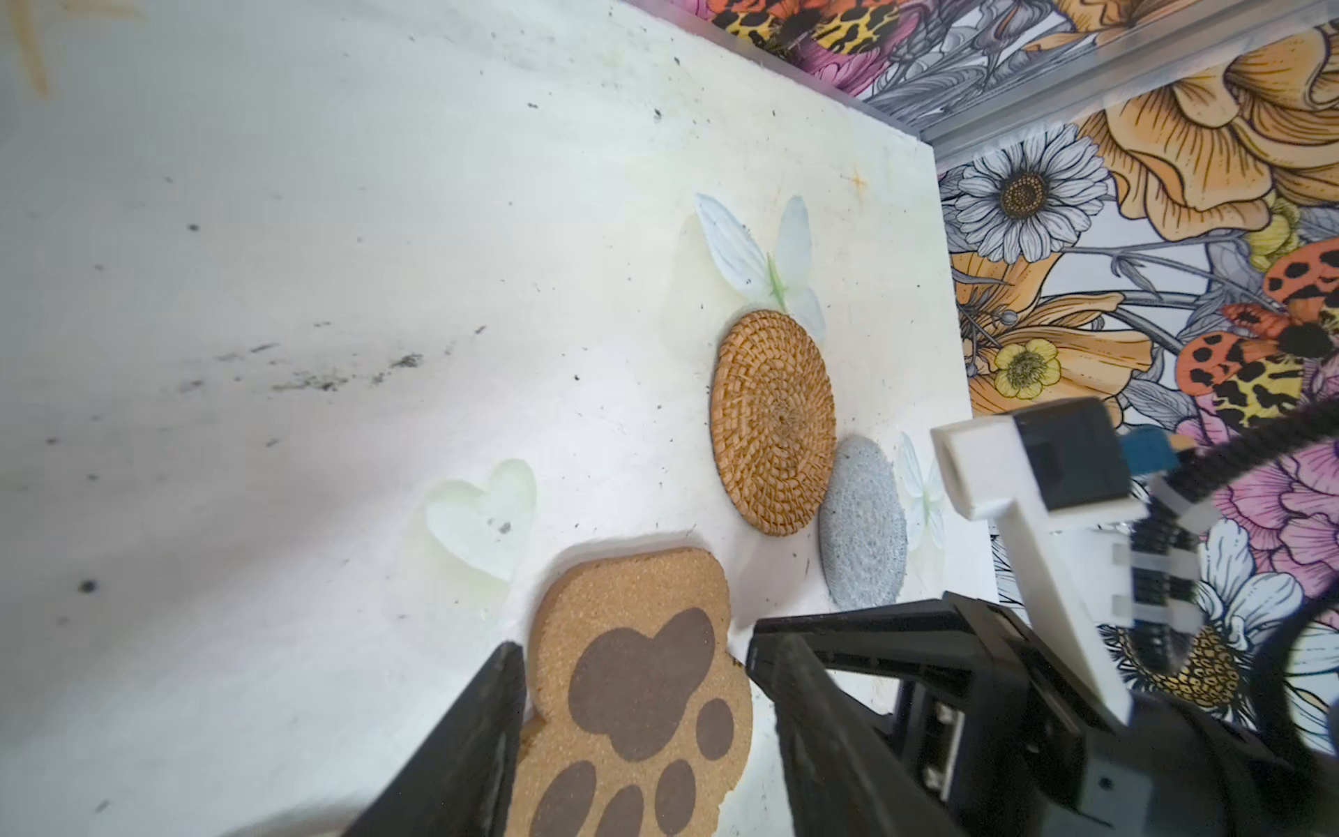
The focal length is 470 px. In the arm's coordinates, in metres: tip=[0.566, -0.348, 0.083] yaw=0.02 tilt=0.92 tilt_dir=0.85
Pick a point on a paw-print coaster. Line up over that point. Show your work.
Paw-print coaster: at (636, 695)
Spot straight below the gripper: (507, 613)
Offset right in the picture ≈ 0.046 m
Offset up in the picture ≈ -0.032 m
Picture right, in the arm's axes = (cos(yaw), sin(yaw)) = (cos(0.02), sin(0.02)) = (1.000, 0.020)
Picture up, in the arm's axes = (-sin(yaw), cos(yaw)) = (-0.020, 1.000)
Move = offset right * picture right + offset up * picture up = 0.046 * (1.000, 0.020) + (-0.032) * (-0.020, 1.000) = (0.047, -0.031) m
Target = tip + move = (0.566, -0.348) + (0.047, -0.031) = (0.613, -0.379) m
Distance to move = sqrt(0.047^2 + (-0.031)^2) = 0.056 m
Lined up before the move (within 0.02 m)? 0.056 >= 0.02, so no
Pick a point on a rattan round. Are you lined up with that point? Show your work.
Rattan round: at (772, 420)
Spot straight below the gripper: (507, 613)
Offset right in the picture ≈ 0.133 m
Offset up in the picture ≈ 0.064 m
Picture right, in the arm's axes = (cos(yaw), sin(yaw)) = (cos(0.02), sin(0.02)) = (1.000, 0.020)
Picture up, in the arm's axes = (-sin(yaw), cos(yaw)) = (-0.020, 1.000)
Move = offset right * picture right + offset up * picture up = 0.133 * (1.000, 0.020) + 0.064 * (-0.020, 1.000) = (0.132, 0.067) m
Target = tip + move = (0.566, -0.348) + (0.132, 0.067) = (0.698, -0.281) m
Distance to move = sqrt(0.132^2 + 0.067^2) = 0.148 m
Lined up (within 0.02 m)? 0.148 >= 0.02, so no
